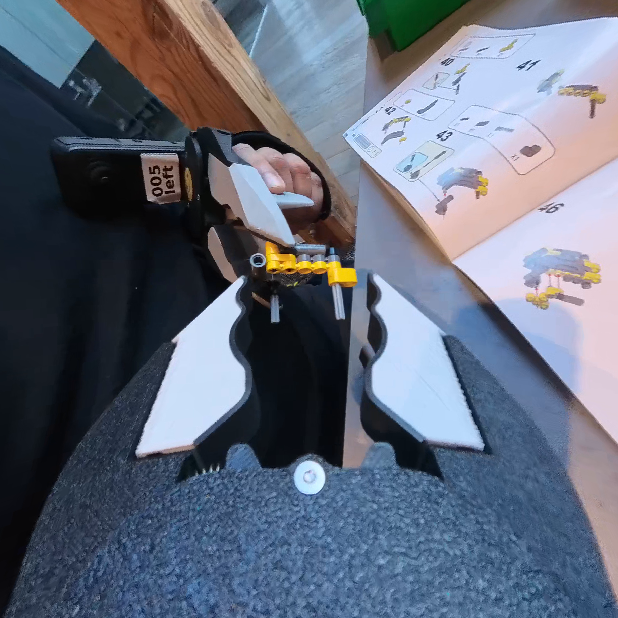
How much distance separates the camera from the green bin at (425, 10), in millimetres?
That's 237 mm.
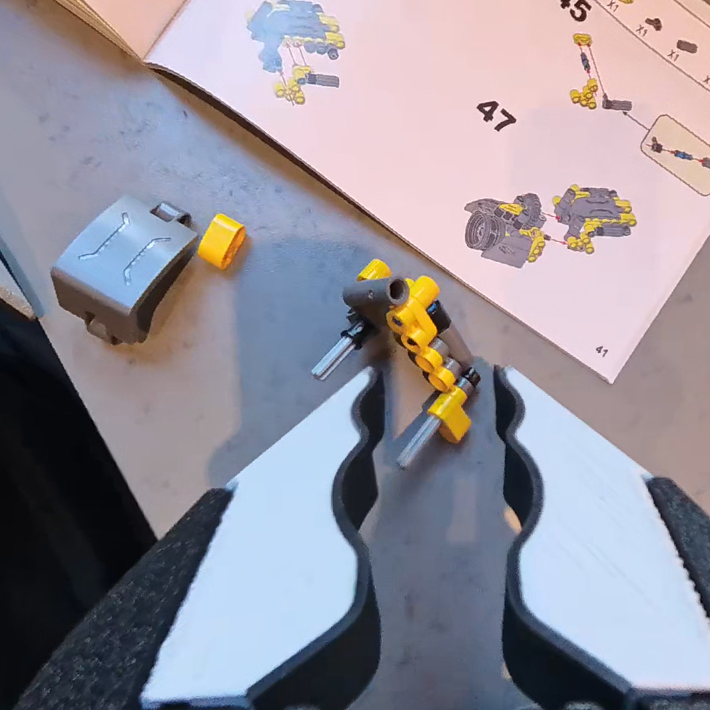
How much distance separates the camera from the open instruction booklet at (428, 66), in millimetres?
That's 181 mm.
